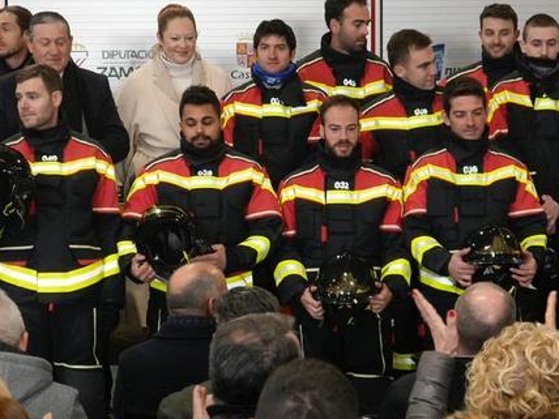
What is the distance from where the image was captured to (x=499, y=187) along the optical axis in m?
7.32

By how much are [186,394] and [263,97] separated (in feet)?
10.8

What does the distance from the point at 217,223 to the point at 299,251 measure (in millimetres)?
412

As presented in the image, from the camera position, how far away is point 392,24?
8.91 m

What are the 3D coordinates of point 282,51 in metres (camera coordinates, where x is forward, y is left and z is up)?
(7.93, -0.02, 0.76)

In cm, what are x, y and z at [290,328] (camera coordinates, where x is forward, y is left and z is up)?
(438, -3, -32)

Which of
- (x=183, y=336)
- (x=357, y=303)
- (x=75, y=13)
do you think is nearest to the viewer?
(x=183, y=336)

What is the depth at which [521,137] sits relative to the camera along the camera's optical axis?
819cm

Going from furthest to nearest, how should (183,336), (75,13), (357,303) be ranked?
(75,13) → (357,303) → (183,336)

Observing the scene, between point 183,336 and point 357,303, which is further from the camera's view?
point 357,303

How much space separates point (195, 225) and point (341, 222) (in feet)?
2.19

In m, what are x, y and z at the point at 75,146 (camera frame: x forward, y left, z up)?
(7.06, 0.87, 0.27)

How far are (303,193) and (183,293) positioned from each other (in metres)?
1.81

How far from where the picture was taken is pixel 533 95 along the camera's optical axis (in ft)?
26.8

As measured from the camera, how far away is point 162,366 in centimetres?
562

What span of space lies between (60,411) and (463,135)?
3.01m

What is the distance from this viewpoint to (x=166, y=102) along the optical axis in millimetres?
8345

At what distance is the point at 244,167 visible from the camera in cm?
733

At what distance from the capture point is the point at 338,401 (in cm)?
333

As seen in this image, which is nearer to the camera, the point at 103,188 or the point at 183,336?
the point at 183,336

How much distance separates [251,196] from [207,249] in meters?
0.35

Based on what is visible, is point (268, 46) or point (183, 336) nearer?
point (183, 336)

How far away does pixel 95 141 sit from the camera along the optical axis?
7923mm
